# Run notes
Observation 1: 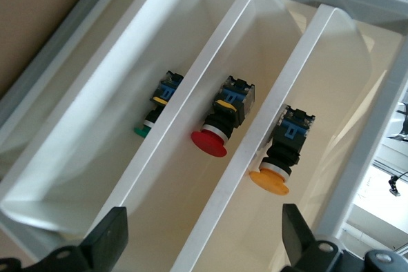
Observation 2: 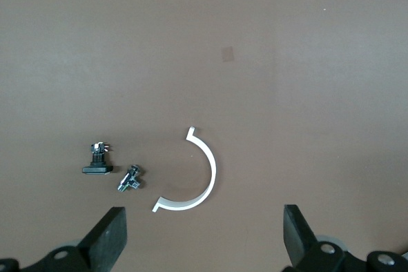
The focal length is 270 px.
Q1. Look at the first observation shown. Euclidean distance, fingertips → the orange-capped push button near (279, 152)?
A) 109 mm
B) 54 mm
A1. A)

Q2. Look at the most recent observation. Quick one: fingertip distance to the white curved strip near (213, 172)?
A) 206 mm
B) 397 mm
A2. B)

